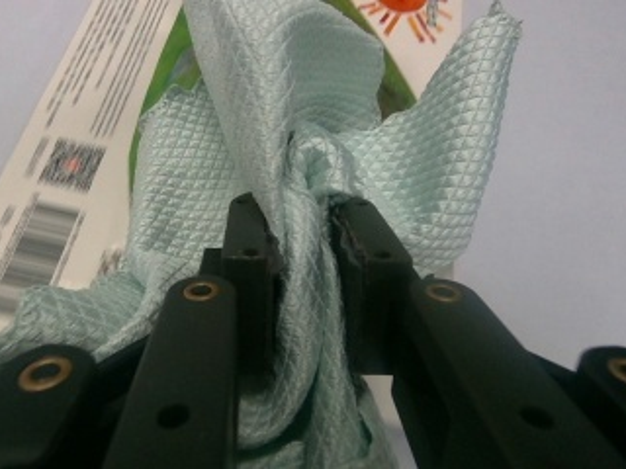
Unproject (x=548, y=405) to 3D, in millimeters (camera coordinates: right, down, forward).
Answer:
(28, 20, 53)

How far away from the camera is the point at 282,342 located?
0.080 m

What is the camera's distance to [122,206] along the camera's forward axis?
110 mm

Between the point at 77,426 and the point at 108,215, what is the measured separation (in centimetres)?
7.1

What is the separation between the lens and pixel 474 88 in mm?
92

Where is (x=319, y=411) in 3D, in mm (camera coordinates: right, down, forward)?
(1, 33, 79)

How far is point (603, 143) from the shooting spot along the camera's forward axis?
166 mm

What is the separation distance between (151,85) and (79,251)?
0.187 ft

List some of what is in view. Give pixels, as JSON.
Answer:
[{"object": "pale green waffle-weave cloth", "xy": [288, 137]}]

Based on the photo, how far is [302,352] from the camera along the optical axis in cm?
7.9

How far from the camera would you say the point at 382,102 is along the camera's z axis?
0.440 feet

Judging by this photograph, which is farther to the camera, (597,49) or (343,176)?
(597,49)

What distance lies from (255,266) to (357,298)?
0.78 inches

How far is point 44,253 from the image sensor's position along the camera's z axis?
0.340 ft

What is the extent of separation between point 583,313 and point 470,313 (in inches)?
3.73

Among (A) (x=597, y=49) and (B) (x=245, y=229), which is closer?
(B) (x=245, y=229)

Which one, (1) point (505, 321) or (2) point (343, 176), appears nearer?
(2) point (343, 176)

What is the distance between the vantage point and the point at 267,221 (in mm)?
88
